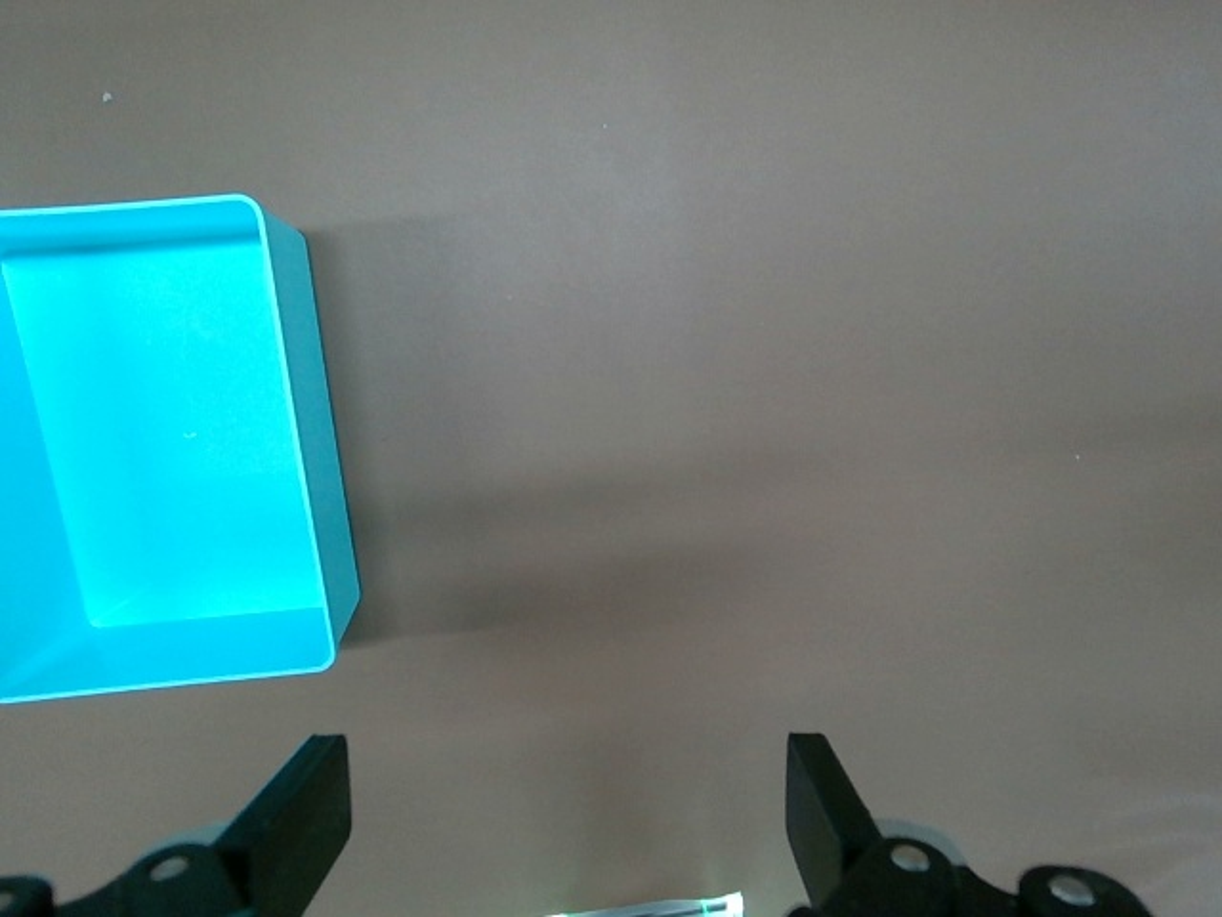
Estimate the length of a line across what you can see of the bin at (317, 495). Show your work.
Actual size ≈ 32.4 cm
Edge pixels: (149, 202), (183, 684)
Apparent size = √((183 - 149)² + (684 - 202)²) = 483 px
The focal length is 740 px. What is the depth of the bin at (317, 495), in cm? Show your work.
Depth = focal length · actual size / apparent size = 740 · 32.4 / 483 = 49.6 cm
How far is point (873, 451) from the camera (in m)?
0.62
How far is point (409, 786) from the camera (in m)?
0.65
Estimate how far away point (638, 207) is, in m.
0.56
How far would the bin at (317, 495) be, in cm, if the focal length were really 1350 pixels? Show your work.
Depth = focal length · actual size / apparent size = 1350 · 32.4 / 483 = 90.6 cm
